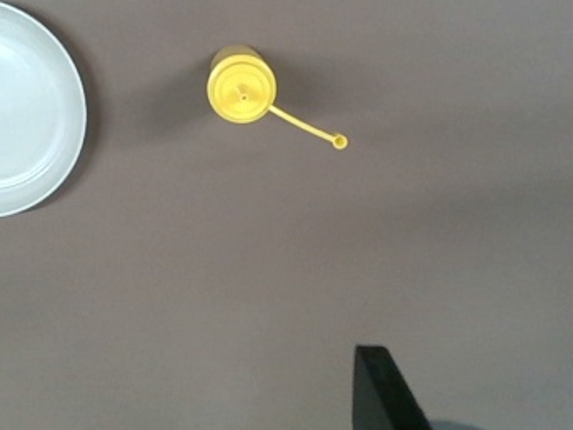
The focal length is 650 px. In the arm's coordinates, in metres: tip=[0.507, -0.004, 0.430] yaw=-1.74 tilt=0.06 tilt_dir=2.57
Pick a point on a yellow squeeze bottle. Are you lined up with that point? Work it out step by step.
Yellow squeeze bottle: pixel (240, 87)
Going straight down, the gripper lands at: (207, 112)
Error right in the picture ≈ 0.026 m
Error up in the picture ≈ 0.038 m
Picture right, in the arm's axes = (cos(yaw), sin(yaw)) = (cos(-1.74), sin(-1.74)) = (-0.168, -0.986)
Picture up, in the arm's axes = (-sin(yaw), cos(yaw)) = (0.986, -0.168)
Move = error right · picture right + error up · picture up = 0.026 · (-0.168, -0.986) + 0.038 · (0.986, -0.168) = (0.033, -0.032) m
New position = tip + move = (0.507, -0.004) + (0.033, -0.032) = (0.540, -0.036) m
Length of the move = √(0.033² + (-0.032)²) = 0.046 m
Lined up (within 0.02 m)? 0.046 ≥ 0.02, so no
